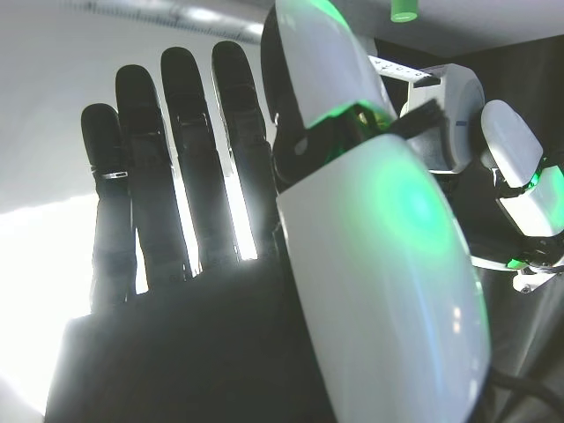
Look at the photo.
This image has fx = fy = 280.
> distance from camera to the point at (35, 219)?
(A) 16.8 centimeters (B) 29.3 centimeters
(B)
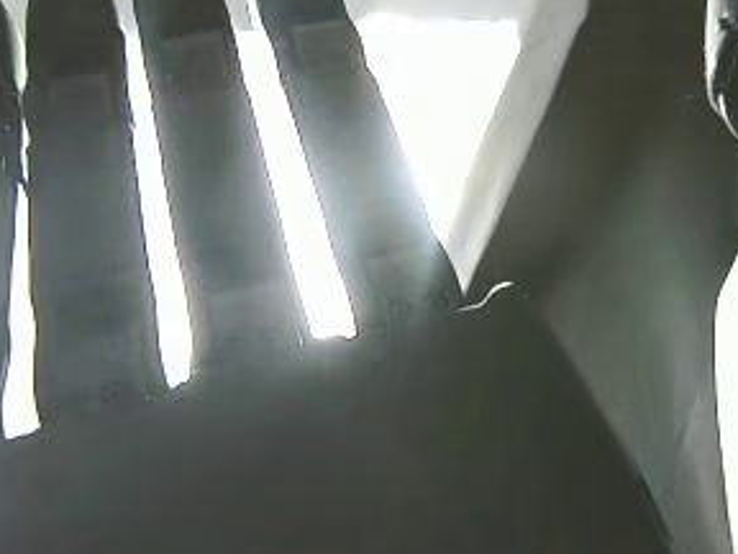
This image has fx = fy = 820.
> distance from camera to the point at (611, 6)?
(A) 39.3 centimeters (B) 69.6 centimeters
(B)
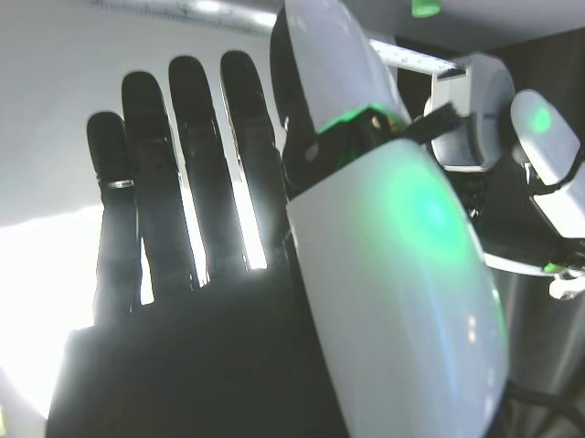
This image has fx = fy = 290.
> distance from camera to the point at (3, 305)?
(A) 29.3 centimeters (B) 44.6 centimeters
(A)
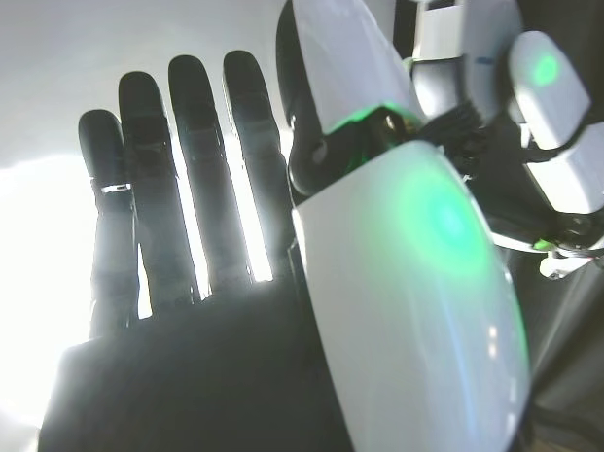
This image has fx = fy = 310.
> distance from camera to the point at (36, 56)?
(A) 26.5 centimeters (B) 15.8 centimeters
(A)
